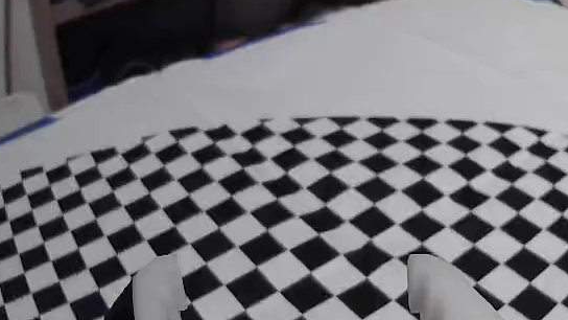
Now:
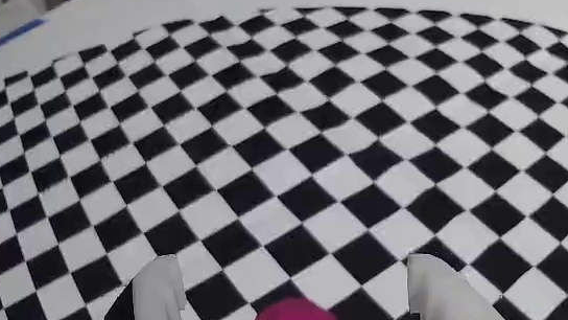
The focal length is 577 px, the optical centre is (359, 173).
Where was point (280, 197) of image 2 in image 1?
[282, 292]
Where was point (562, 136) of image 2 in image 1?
[539, 230]
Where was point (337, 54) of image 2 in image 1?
[332, 163]
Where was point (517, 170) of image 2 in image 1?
[497, 263]
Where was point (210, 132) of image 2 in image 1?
[217, 233]
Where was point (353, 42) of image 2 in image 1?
[347, 151]
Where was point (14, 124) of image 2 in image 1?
[32, 216]
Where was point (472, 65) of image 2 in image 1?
[456, 168]
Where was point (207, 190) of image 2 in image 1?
[216, 285]
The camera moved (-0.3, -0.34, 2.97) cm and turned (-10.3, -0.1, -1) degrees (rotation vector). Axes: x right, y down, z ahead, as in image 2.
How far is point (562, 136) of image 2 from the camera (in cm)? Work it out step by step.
Same point in image 1: (539, 230)
Lens distortion: too large to triangulate
Depth by eye ~ 28.8 cm
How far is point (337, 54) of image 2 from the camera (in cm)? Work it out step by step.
Same point in image 1: (332, 163)
Lens distortion: small
Corrected for the turn = (332, 163) rotated by (10.3, 0.1, 1) degrees = (334, 57)
Parallax in x = 334 - 337 = -3 px, too small to triangulate
Depth by eye ~ 33.8 cm
